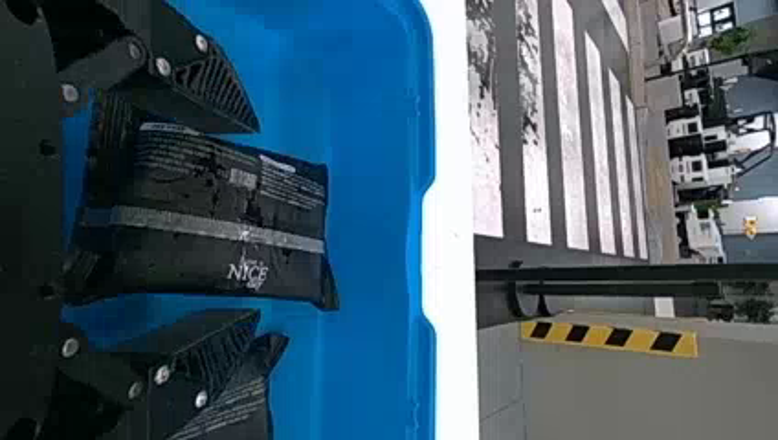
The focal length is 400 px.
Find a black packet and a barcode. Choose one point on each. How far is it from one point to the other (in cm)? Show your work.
Black packet: pixel (204, 213), depth ≈ 17.0 cm
Barcode: pixel (241, 178), depth ≈ 18.4 cm
Gap in the image plane ≈ 1.9 cm
Depth gap = 18.4 - 17.0 = 1.4 cm
Total distance = sqrt(gap in the image plane^2 + depth gap^2) = sqrt(1.9^2 + 1.4^2) = 2.4 cm
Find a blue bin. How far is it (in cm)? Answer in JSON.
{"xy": [331, 57], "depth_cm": 26.4}
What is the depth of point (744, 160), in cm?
635.8
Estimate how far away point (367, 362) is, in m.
0.23
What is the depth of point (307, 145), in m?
0.26
